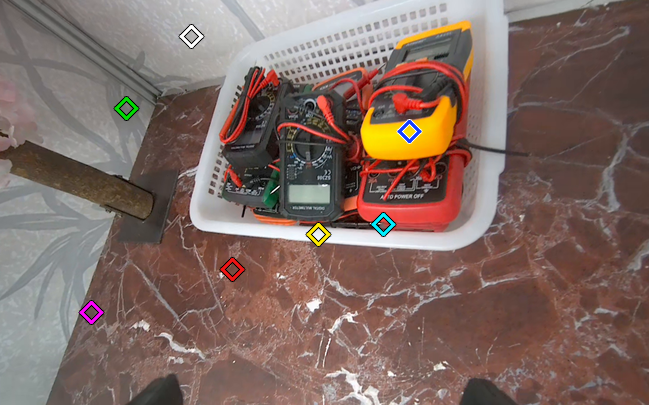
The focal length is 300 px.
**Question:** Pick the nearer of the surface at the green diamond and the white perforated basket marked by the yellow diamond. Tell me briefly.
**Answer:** The white perforated basket marked by the yellow diamond is nearer the lens.

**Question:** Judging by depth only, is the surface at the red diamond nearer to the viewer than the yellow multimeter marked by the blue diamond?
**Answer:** no

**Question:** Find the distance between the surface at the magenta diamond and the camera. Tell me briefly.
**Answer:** 23.3 inches, roughly.

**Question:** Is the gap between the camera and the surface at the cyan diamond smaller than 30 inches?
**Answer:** yes

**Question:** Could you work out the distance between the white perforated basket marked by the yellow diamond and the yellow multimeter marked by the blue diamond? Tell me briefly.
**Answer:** Somewhere around 5.0 inches.

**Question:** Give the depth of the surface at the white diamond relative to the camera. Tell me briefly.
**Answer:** Close to 23.4 inches.

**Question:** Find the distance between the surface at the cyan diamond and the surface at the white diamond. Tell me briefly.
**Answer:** Straight line: 21.3 inches.

